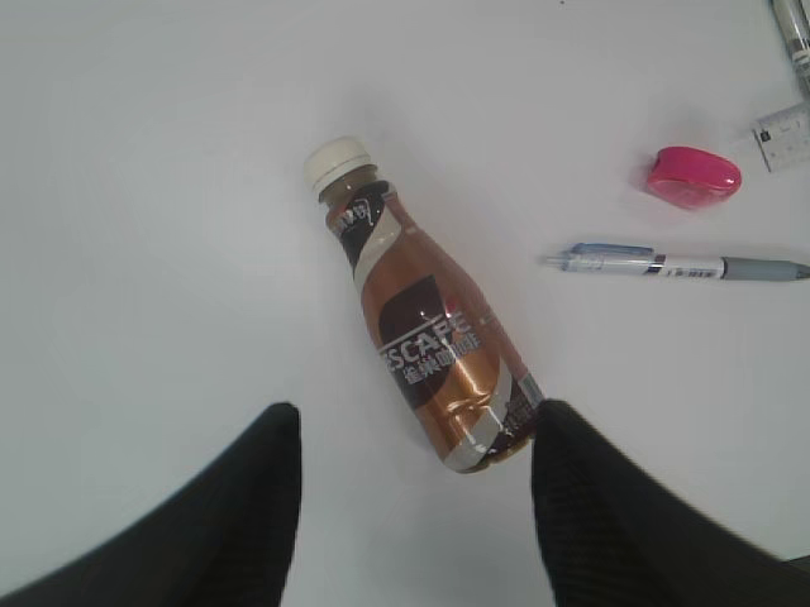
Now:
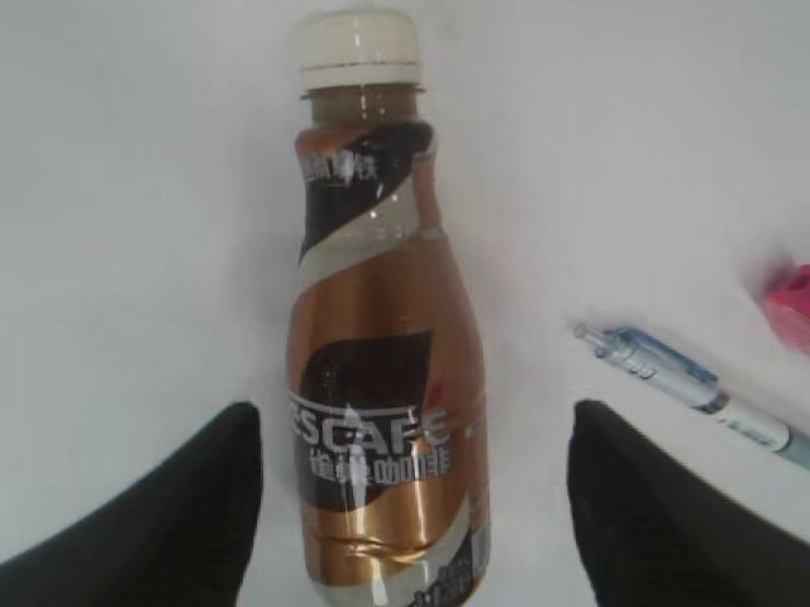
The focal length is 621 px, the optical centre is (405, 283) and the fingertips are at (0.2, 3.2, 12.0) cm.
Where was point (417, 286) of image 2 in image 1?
[413, 256]
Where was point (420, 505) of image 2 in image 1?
[472, 369]
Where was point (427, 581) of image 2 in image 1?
[500, 416]
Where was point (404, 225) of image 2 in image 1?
[393, 231]
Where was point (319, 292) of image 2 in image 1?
[368, 284]
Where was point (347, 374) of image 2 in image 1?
[399, 313]
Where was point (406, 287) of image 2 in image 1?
[408, 258]
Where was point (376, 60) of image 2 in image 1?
[343, 161]
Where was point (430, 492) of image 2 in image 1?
[475, 360]
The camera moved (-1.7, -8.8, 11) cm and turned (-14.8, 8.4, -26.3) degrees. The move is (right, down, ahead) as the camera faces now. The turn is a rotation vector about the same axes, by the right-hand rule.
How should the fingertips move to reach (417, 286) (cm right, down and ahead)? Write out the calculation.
In image 1: (413, 256)
Lens distortion: small
With the camera's turn undone = (413, 256) rotated by (14.8, -8.4, 26.3) degrees = (372, 80)
Shift in y = 80 - 286 = -206 px
Pixels from centre = 80 - 283 = -203 px
Depth = (focal length * move down - pixels from centre * move ahead) / shift = (621 * (-8.8) - (-203) * 11) / (-206) = (-5464.8 - (-2233)) / (-206) = -3231.8 / (-206) = 15.7 cm
Right of the camera = (x - centre x) * depth / focal length = (417 - 405) * 15.7 / 621 = 0.3 cm
Down from the camera = (y - centre y) * depth / focal length = (286 - 283) * 15.7 / 621 = 0.1 cm
From the fingertips = (right, down, depth) - fingertips = (0.3, 0.1, 15.7) - (0.2, 3.2, 12.0) = (0.1, -3.1, 3.7) cm
Between the fingers? no
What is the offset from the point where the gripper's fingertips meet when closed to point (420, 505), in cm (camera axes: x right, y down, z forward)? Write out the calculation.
In image 1: (472, 369)
Lens distortion: small
With the camera's turn undone = (472, 369) rotated by (14.8, -8.4, 26.3) degrees = (375, 213)
Shift in y = 213 - 505 = -292 px
Pixels from centre = 213 - 283 = -70 px
Depth = (focal length * move down - pixels from centre * move ahead) / shift = (621 * (-8.8) - (-70) * 11) / (-292) = (-5464.8 - (-770)) / (-292) = -4694.8 / (-292) = 16.1 cm
Right of the camera = (x - centre x) * depth / focal length = (420 - 405) * 16.1 / 621 = 0.4 cm
Down from the camera = (y - centre y) * depth / focal length = (505 - 283) * 16.1 / 621 = 5.8 cm
From the fingertips = (right, down, depth) - fingertips = (0.4, 5.8, 16.1) - (0.2, 3.2, 12.0) = (0.2, 2.6, 4.1) cm
Between the fingers? no
